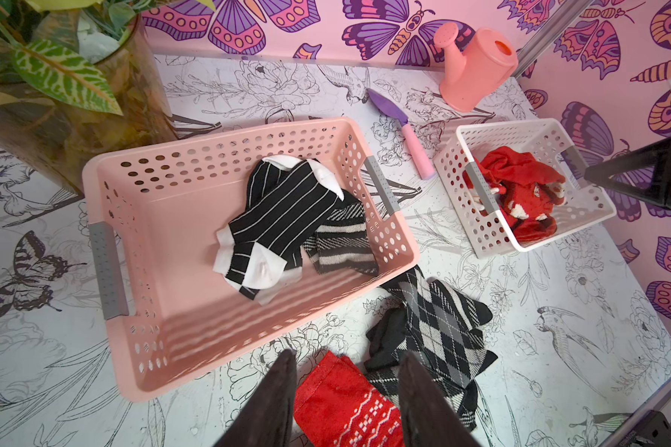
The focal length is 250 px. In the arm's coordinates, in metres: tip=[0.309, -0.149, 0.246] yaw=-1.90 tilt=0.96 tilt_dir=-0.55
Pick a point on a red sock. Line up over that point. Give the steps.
Red sock: at (347, 402)
Where the gripper would land: (288, 356)
Offset right in the picture ~ 0.064 m
Offset up in the picture ~ -0.042 m
Picture right, in the arm's axes = (cos(yaw), sin(yaw)) = (cos(-1.90), sin(-1.90)) = (-0.323, -0.946)
Picture up, in the arm's axes = (-sin(yaw), cos(yaw)) = (0.946, -0.323)
Move = offset right * picture right + offset up * picture up = 0.064 * (-0.323, -0.946) + (-0.042) * (0.946, -0.323) = (-0.060, -0.047) m
Target = tip + move = (0.309, -0.149) + (-0.060, -0.047) = (0.249, -0.196) m
Length of the move = sqrt((-0.060)**2 + (-0.047)**2) = 0.076 m
Lined up before the move (within 0.02 m)? 0.076 >= 0.02, so no
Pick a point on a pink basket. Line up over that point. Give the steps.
Pink basket: at (187, 218)
Where the gripper would land: (288, 356)
Offset right in the picture ~ -0.139 m
Offset up in the picture ~ 0.144 m
Picture right, in the arm's axes = (cos(yaw), sin(yaw)) = (cos(-1.90), sin(-1.90)) = (-0.323, -0.946)
Picture up, in the arm's axes = (-sin(yaw), cos(yaw)) = (0.946, -0.323)
Move = offset right * picture right + offset up * picture up = -0.139 * (-0.323, -0.946) + 0.144 * (0.946, -0.323) = (0.181, 0.085) m
Target = tip + move = (0.309, -0.149) + (0.181, 0.085) = (0.490, -0.064) m
Length of the move = sqrt(0.181**2 + 0.085**2) = 0.200 m
Lined up before the move (within 0.02 m)? 0.200 >= 0.02, so no
